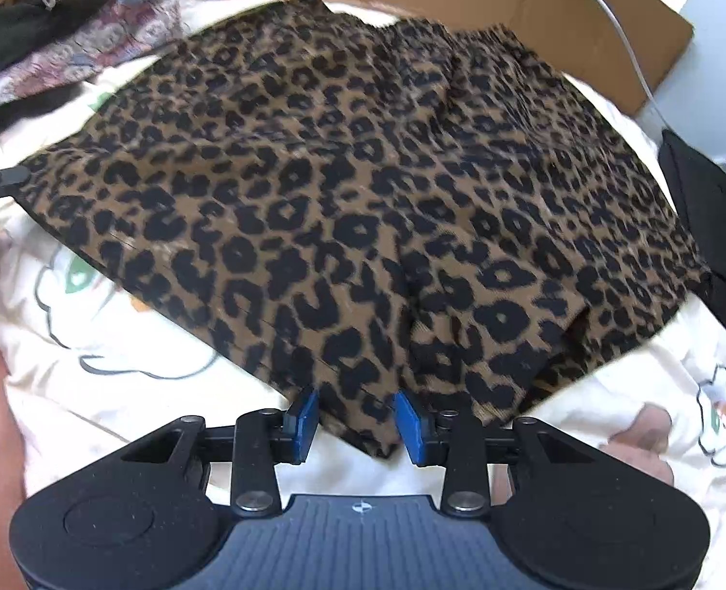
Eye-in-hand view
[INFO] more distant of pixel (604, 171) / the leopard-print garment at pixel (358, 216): Pixel (604, 171)
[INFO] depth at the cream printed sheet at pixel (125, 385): 161 mm
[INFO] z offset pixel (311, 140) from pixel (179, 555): 201 mm
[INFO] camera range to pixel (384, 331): 171 mm
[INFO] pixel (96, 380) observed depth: 158 mm
